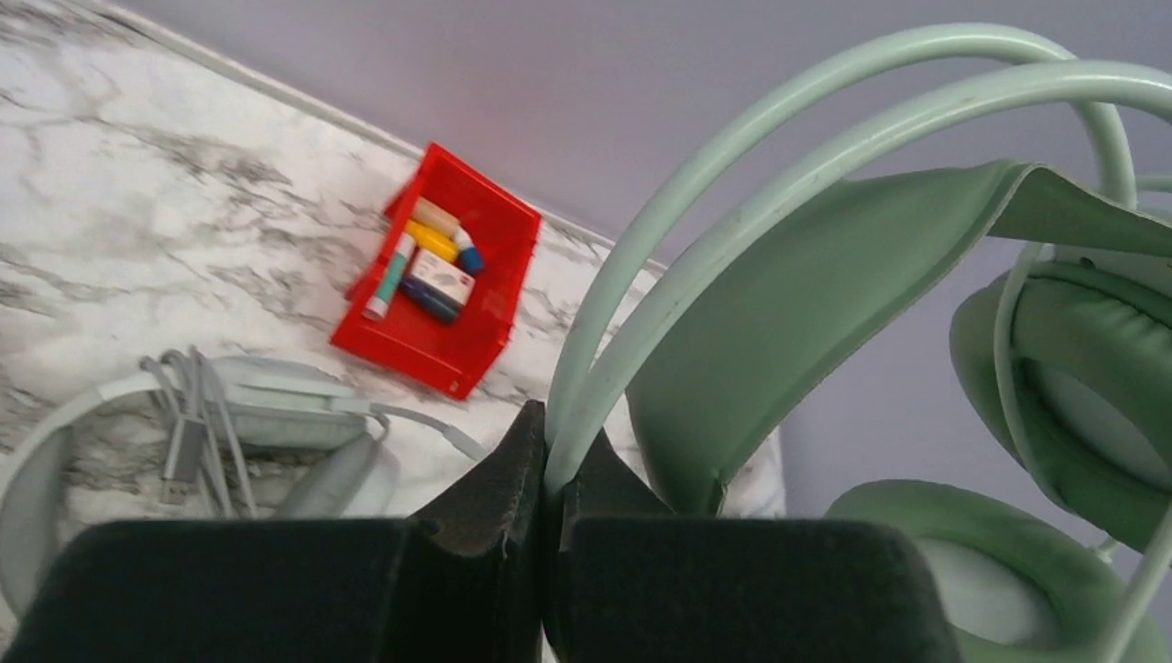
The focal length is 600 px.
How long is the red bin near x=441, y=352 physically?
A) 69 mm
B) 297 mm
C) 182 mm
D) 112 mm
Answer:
C)
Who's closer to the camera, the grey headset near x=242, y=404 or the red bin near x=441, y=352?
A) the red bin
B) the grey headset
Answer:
B)
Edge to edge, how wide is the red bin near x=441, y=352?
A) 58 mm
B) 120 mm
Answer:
B)
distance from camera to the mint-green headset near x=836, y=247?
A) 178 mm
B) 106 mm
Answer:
B)
